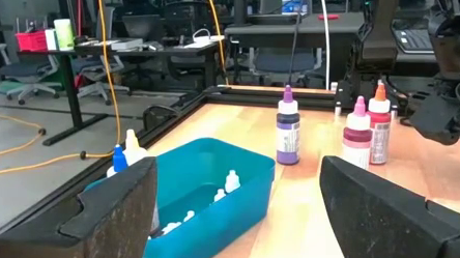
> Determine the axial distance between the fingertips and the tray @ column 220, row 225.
The tray @ column 220, row 225: 17.2 centimetres.
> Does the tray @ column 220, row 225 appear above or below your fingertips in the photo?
In the photo, the tray @ column 220, row 225 is below the fingertips.
